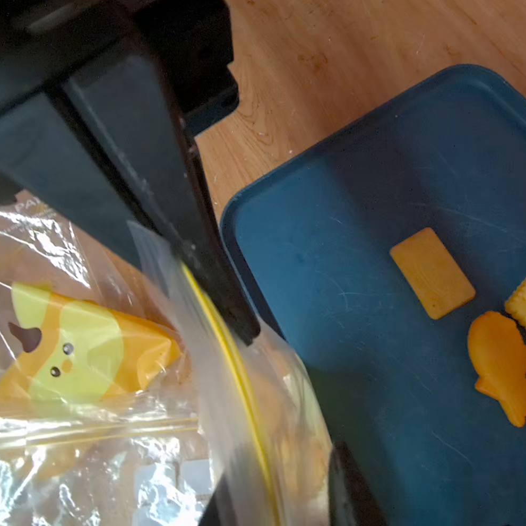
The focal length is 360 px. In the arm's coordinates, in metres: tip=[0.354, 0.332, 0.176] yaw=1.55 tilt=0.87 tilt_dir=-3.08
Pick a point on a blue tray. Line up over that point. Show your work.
Blue tray: at (456, 162)
Going straight down, the gripper lands at: (314, 438)
Gap right in the image ~ 0.118 m
Gap up in the image ~ 0.191 m
Image right, in the arm's axes = (cos(yaw), sin(yaw)) = (cos(1.55), sin(1.55)) = (0.021, 1.000)
Image up, in the arm's axes = (-sin(yaw), cos(yaw)) = (-1.000, 0.021)
Move = gap right * image right + gap up * image up = 0.118 * (0.021, 1.000) + 0.191 * (-1.000, 0.021) = (-0.189, 0.122) m
Goal = tip + move = (0.354, 0.332) + (-0.189, 0.122) = (0.165, 0.454) m
Length of the move = sqrt((-0.189)**2 + 0.122**2) = 0.225 m
Lined up before the move (within 0.02 m)? 0.225 >= 0.02, so no
